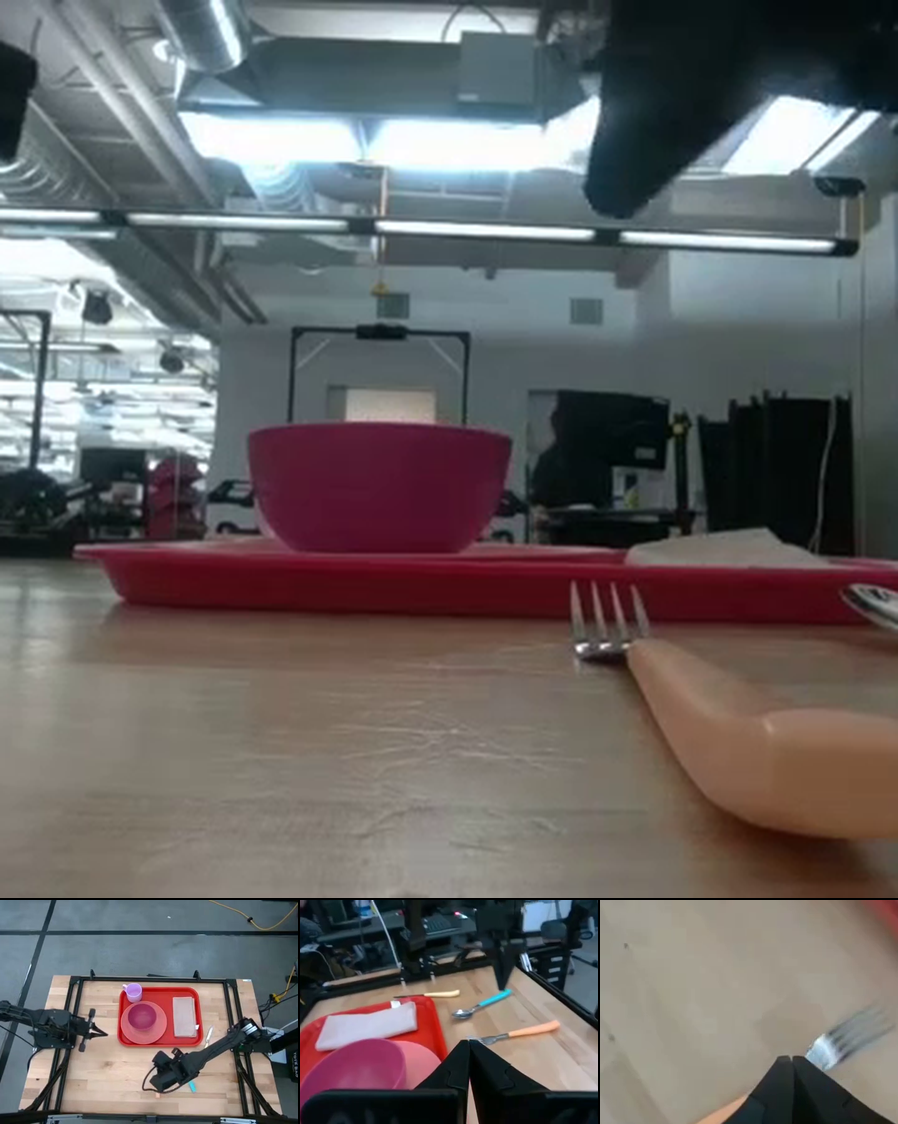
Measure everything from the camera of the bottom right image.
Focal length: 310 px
### From this vantage point, how far off is the point at (634,1066)? A rough figure will do. Tell me briefly.
It's about 24 centimetres away.

### From this vantage point, how far off is the fork located at (851,1036)? A rough figure will do. Tell me briefly.
It's about 22 centimetres away.

### From this vantage point, how far off is the point at (887,1116)? A rough figure will do. Tell me briefly.
It's about 21 centimetres away.

### From this vantage point, how far off is the point at (734,1090)? A rough figure will do. Tell me briefly.
It's about 22 centimetres away.

### From this vantage point, how far off is the point at (619,1005)? A rough figure will do. Tell me briefly.
It's about 25 centimetres away.

### From this vantage point, how far off is the point at (864,951)? A rough figure will do. Tell me briefly.
It's about 22 centimetres away.

### Report the depth value at the point at (857,949). A rough figure will do. Tell me briefly.
23 centimetres or so.

### Compute the norm of the vector from the fork located at (851,1036) to the point at (634,1066). A rough figure will do. Tell me briefly.
~17 centimetres

